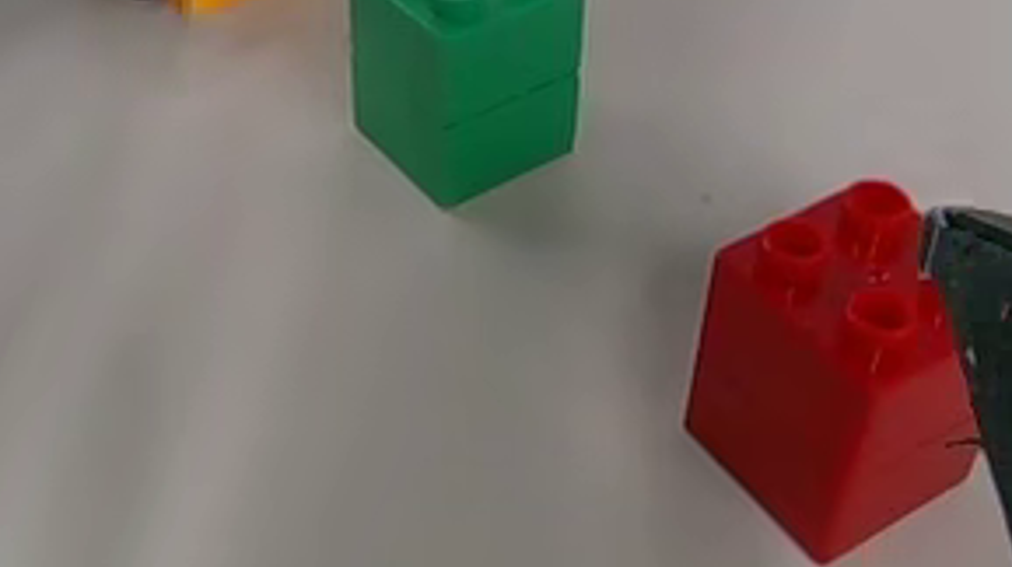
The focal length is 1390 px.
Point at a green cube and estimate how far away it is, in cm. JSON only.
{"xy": [463, 12], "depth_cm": 23.7}
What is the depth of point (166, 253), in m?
0.25
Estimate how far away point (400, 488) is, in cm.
20.9
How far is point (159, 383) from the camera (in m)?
0.23
